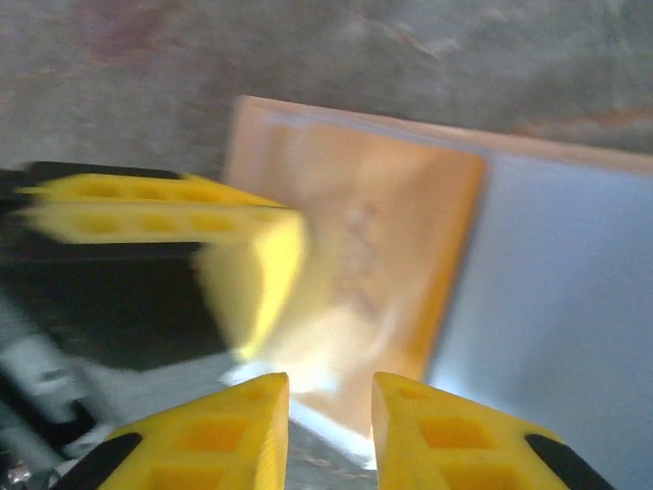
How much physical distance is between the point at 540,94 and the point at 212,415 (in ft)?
0.329

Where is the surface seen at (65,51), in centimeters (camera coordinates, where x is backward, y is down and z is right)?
(-20.4, -9.8, -13.7)

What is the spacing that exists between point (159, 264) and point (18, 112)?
0.237 meters

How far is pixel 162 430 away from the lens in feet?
0.213

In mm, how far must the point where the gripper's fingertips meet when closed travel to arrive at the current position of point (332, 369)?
34

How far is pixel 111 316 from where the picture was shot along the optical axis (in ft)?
0.259

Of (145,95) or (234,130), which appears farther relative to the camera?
(145,95)

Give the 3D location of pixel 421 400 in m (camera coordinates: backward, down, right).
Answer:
(-0.076, 0.030, 0.017)

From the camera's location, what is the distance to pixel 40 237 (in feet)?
0.248

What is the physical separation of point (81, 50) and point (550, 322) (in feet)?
0.769

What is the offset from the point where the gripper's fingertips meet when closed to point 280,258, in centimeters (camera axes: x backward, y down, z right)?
(-1.2, -3.1, -1.4)

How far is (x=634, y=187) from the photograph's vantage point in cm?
8.6

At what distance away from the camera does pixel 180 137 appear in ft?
0.537

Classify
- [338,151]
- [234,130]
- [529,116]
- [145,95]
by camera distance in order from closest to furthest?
1. [529,116]
2. [338,151]
3. [234,130]
4. [145,95]

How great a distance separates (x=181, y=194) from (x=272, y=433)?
0.227 feet

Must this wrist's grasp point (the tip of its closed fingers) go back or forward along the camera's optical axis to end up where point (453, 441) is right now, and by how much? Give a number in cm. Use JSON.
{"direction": "back", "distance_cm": 2.2}

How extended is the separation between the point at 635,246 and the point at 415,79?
67 millimetres

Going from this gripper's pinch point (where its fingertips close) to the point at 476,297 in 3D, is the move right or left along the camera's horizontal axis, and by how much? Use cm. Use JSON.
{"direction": "right", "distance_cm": 3.8}

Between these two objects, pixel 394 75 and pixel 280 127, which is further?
pixel 280 127

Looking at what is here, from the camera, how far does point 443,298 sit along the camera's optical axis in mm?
108

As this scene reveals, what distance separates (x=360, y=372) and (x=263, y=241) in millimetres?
54

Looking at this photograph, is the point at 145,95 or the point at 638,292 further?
the point at 145,95

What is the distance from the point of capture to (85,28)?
193 mm

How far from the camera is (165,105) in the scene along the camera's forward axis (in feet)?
0.548

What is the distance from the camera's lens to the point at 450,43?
105 mm

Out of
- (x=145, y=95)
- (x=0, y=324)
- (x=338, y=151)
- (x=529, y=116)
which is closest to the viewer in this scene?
(x=0, y=324)

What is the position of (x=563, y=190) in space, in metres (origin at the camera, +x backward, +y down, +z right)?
(-0.092, -0.012, 0.054)
